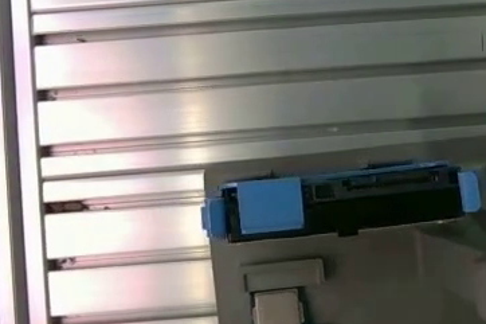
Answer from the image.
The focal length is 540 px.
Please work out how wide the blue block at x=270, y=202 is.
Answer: around 26 mm
